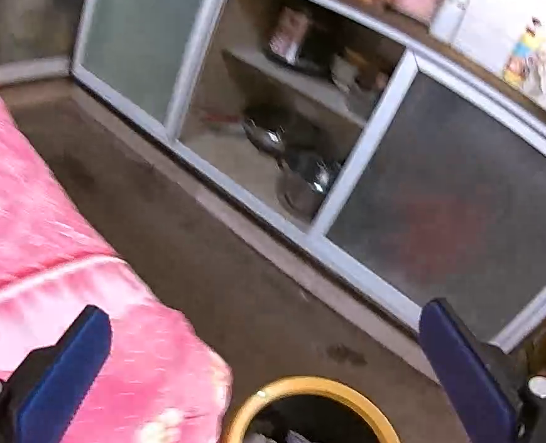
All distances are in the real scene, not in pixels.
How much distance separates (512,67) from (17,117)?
1739 mm

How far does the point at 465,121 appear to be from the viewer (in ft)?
2.357

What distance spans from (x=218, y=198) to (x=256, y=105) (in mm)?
455

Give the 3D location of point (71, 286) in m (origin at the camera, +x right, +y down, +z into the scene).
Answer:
(-0.128, 0.043, 0.222)

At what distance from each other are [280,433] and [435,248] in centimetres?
54.3

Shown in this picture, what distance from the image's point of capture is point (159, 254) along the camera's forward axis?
100.3 cm

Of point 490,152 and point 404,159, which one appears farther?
point 404,159

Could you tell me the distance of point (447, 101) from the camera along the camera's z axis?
0.724 meters

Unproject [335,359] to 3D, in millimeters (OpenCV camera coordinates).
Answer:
(162, 359, 954)

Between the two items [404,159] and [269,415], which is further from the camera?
[404,159]

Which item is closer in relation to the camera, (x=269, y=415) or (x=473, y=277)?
(x=269, y=415)

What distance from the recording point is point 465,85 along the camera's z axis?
68.2 centimetres

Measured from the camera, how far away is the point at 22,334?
178mm

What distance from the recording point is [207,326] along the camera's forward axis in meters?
0.889

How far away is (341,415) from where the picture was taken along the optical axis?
56.5 cm

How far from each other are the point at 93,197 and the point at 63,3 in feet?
2.581

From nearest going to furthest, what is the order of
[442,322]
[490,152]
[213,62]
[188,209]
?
[442,322] → [490,152] → [213,62] → [188,209]

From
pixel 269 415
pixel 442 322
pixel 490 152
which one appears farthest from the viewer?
pixel 490 152

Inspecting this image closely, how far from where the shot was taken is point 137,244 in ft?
3.268

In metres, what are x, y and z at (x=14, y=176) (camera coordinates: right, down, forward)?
(-0.213, -0.034, 0.265)

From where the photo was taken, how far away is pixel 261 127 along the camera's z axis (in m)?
1.316

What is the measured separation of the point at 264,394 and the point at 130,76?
1.093 meters

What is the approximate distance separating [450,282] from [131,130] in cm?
111.9
